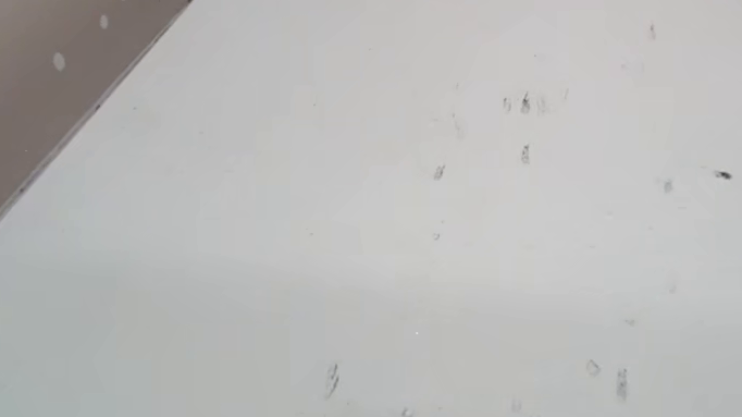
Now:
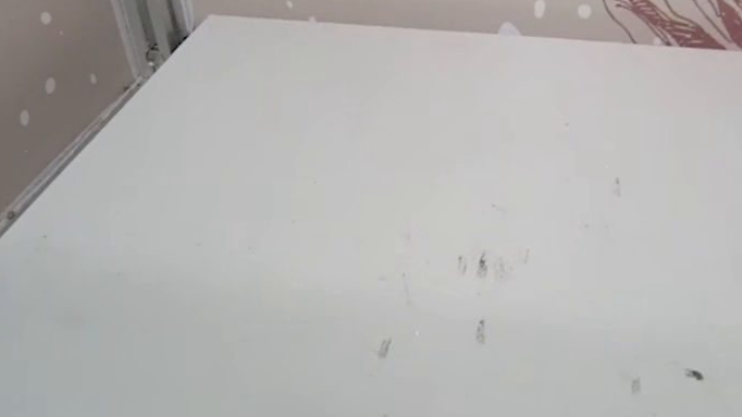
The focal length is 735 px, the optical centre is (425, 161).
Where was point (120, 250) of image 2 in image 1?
[200, 115]
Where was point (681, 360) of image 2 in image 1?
[711, 165]
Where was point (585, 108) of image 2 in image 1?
out of view
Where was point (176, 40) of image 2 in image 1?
out of view
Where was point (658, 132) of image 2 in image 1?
out of view
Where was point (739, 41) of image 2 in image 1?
out of view
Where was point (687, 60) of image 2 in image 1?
out of view
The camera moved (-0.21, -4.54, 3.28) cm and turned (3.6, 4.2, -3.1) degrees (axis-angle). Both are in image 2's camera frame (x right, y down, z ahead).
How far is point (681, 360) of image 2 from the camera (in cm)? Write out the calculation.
Same point in image 1: (711, 165)
Lens distortion: small, but non-square pixels can throw off triangulation
Estimated depth ≈ 28.8 cm
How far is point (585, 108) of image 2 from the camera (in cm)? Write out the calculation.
Same point in image 1: out of view, so can't triangulate
Estimated depth ≈ 43.2 cm
